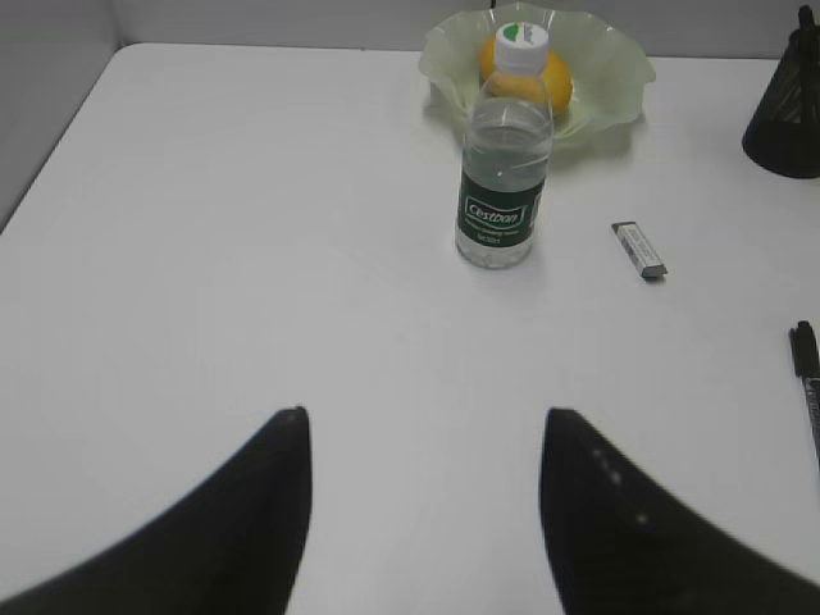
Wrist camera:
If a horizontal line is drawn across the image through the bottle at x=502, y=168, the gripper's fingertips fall below it.
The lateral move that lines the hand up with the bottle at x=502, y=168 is 6 cm right.
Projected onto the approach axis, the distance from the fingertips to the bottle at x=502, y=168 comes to 31 cm.
